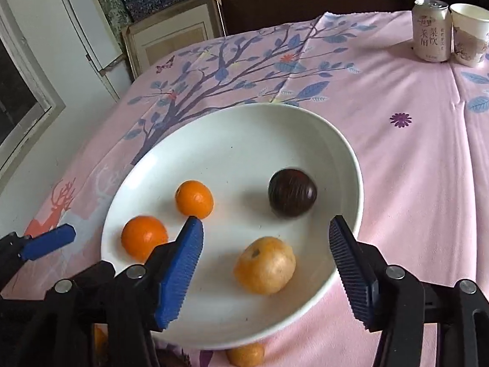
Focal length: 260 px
Prompt: If a cover slid in from the right edge of the image, would the paper cup be hidden after or before the yellow fruit at (264,265)?
Response: before

Prompt: If a marble started at the glossy white ceramic-looking plate at (334,137) and rolled straight toward the left edge of the photo, would it cross the photo's centre line?
Response: yes

Prompt: With x growing to the right, is centre_x minus the paper cup's x less than zero?
Response: yes

Prompt: Would a person facing the camera need to reach to their left to get the glossy white ceramic-looking plate at (334,137)?
Response: yes

